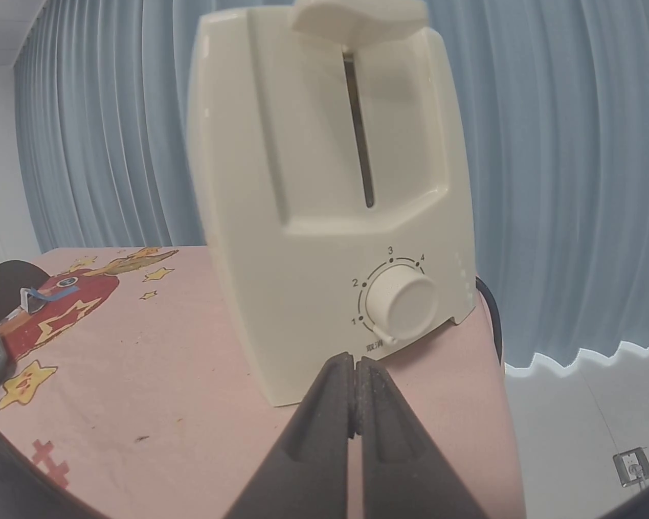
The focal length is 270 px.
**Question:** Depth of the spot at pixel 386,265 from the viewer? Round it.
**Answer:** 4 inches or so.

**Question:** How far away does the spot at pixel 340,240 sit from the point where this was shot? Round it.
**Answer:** 4 inches.

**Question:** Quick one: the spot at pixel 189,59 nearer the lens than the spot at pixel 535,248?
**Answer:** no

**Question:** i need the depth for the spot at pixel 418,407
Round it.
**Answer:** Looks like 4 inches.

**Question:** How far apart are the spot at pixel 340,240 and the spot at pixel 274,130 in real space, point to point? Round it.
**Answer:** They're about 2 inches apart.

